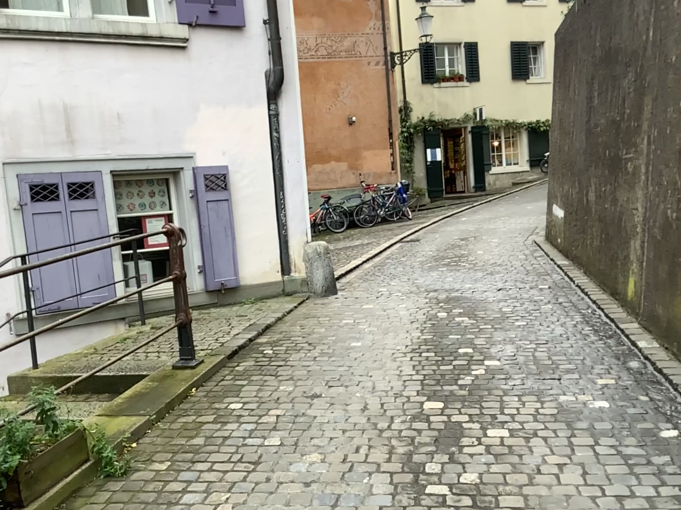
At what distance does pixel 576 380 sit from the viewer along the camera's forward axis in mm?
4267

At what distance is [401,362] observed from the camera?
484 cm

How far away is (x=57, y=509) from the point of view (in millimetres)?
3034

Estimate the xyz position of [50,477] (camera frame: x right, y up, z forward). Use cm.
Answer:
(-124, -95, 313)

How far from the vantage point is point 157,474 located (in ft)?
11.0

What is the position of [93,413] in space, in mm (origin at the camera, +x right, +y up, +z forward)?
(-1270, -812, 3790)

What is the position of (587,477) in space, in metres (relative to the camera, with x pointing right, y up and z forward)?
(1.00, -0.90, 3.08)

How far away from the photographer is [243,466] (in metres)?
3.37

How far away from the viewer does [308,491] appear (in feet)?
10.1

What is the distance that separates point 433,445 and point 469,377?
1016mm

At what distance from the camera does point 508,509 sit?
2.84 m

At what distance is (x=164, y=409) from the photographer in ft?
13.7

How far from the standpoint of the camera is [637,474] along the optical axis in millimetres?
3091
